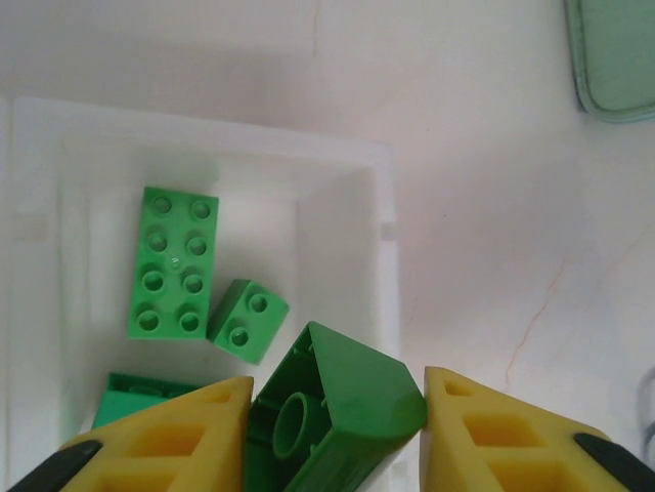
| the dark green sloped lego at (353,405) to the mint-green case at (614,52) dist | 37 centimetres |
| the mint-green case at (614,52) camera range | 31 centimetres |
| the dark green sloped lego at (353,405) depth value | 7 centimetres |
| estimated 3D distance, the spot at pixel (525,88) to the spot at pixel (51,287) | 33 centimetres |
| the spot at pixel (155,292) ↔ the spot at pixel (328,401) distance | 12 centimetres |
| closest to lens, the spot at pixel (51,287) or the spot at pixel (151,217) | The spot at pixel (51,287) |
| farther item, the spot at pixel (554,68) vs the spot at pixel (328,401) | The spot at pixel (554,68) |
